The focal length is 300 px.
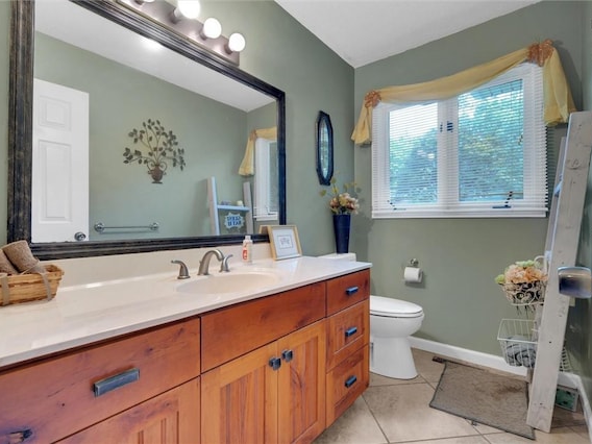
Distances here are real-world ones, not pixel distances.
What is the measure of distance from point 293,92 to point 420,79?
1118 millimetres

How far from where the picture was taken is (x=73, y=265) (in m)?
1.04

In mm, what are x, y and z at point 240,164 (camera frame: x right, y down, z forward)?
(-326, -337, 1721)

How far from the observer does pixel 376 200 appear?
2647 millimetres

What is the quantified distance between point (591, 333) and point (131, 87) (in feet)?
8.27

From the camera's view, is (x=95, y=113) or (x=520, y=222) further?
(x=520, y=222)

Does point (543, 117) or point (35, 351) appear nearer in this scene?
point (35, 351)

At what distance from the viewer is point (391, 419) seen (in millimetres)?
1617

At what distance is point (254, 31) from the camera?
1805 mm

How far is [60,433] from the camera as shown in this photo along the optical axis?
0.59 metres

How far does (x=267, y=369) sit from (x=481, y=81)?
2.34m

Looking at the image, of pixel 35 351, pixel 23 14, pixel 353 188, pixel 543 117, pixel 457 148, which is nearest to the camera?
pixel 35 351

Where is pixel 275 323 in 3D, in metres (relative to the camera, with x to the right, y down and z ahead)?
(-0.08, 0.37, 1.09)

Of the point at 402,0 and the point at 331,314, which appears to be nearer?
the point at 331,314

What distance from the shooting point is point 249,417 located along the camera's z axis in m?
0.98

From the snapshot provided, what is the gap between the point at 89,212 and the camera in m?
1.11

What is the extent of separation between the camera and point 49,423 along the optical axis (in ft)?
1.89

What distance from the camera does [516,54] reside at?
2015 millimetres

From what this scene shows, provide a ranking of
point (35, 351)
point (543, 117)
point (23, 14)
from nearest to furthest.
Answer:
1. point (35, 351)
2. point (23, 14)
3. point (543, 117)

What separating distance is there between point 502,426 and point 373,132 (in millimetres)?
2184

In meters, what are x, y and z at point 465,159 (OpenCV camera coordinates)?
(1.27, -0.47, 2.27)

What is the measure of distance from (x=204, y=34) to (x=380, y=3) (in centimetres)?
126

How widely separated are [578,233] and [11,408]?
7.16 ft
